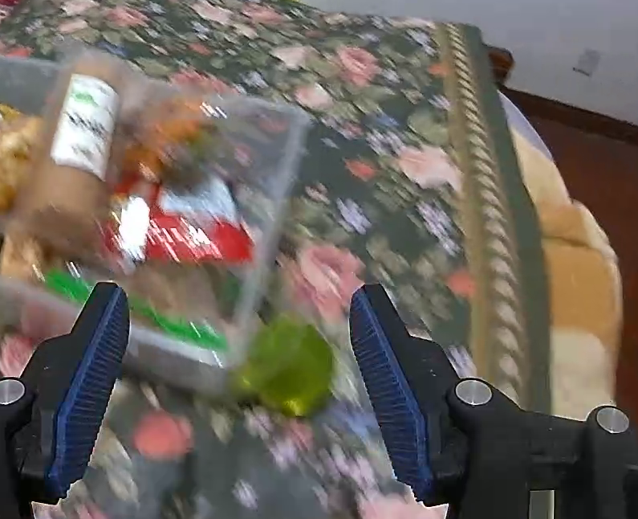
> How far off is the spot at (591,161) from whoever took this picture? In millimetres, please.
It's roughly 1504 mm from the lens.
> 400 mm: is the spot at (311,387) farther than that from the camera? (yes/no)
no
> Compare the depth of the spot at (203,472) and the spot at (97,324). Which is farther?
The spot at (203,472).
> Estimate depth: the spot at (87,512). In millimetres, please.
Close to 197 mm.
